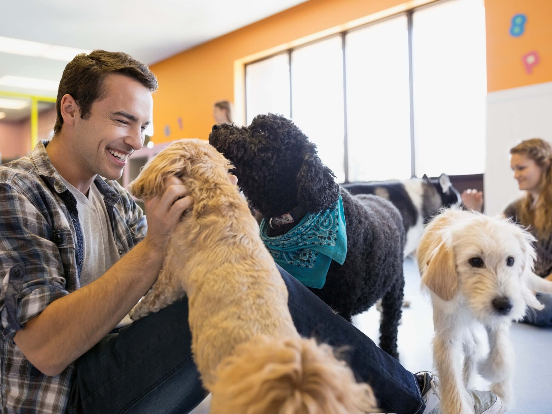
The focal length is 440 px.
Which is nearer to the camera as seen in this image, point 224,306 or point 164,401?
point 224,306

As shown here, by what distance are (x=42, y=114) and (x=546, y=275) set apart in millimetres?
11327

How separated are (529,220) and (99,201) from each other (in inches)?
98.9

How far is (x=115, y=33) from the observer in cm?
702

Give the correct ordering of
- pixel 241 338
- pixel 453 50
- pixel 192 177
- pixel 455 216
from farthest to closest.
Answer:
pixel 453 50, pixel 455 216, pixel 192 177, pixel 241 338

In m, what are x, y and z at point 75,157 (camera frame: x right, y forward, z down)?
(-0.60, 1.31, -0.15)

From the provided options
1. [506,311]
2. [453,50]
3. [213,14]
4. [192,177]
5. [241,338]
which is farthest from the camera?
[213,14]

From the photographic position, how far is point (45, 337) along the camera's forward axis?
95 cm

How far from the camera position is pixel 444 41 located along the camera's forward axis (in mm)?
5174

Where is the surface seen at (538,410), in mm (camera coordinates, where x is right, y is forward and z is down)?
(907, 1557, 704)

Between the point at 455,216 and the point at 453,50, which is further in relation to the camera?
the point at 453,50

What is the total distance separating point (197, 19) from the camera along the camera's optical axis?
6.66 m

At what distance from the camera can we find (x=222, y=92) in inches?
299

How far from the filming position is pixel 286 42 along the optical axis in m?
6.55

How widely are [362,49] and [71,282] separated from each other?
18.6 feet

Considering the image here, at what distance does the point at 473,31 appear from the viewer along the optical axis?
4.86 metres

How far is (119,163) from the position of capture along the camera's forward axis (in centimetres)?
137

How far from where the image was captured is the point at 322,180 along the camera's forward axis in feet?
5.11

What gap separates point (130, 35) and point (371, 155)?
4360 millimetres

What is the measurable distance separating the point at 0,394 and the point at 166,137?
808 centimetres

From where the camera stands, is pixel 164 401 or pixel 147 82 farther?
pixel 147 82

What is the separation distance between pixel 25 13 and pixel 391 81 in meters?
5.19

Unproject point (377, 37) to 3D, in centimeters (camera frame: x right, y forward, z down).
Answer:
(133, 581, -222)
